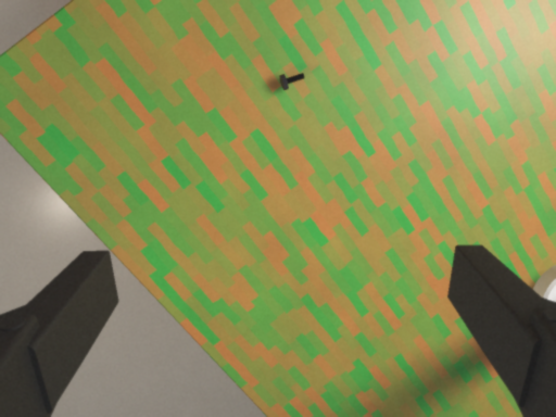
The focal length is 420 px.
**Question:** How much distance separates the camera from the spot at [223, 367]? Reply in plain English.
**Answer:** Estimated at 457 mm.

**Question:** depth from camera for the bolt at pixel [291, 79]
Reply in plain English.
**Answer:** I'd say 391 mm.

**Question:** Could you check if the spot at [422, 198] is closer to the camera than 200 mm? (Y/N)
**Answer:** N

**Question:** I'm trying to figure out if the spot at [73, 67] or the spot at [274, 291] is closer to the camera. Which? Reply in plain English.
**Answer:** The spot at [73, 67], I think.

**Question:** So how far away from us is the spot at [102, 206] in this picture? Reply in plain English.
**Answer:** Maybe 399 mm.

